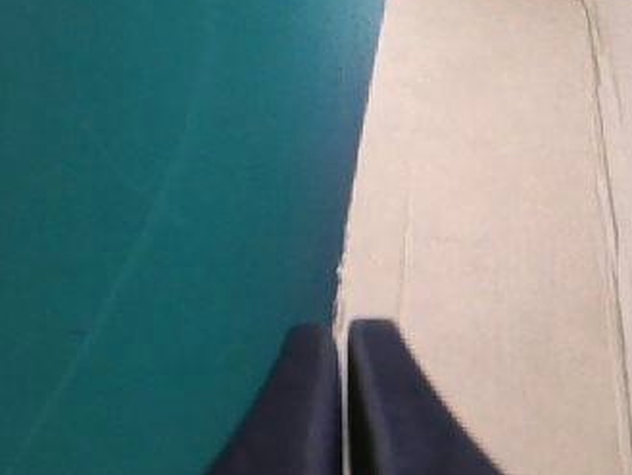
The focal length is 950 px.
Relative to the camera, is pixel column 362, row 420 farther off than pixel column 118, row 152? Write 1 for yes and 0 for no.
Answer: 0
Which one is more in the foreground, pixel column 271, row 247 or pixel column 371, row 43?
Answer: Pixel column 271, row 247.
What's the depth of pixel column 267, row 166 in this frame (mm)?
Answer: Around 404mm.
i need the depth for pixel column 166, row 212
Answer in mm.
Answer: Around 391mm.
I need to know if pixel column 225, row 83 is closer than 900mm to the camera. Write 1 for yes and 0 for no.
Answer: 1
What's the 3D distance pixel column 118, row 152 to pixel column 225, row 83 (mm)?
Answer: Around 63mm.
